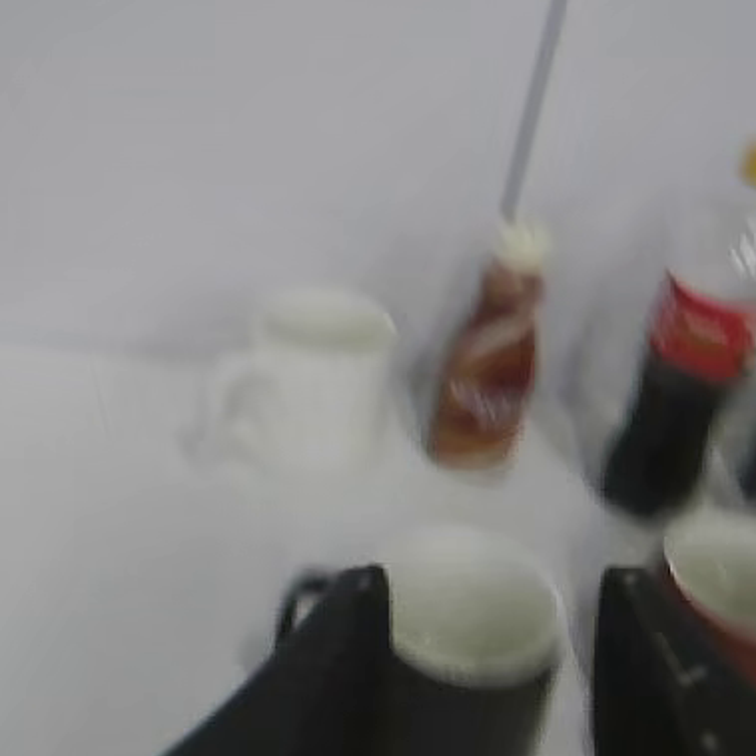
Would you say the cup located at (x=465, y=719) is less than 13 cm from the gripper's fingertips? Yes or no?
no
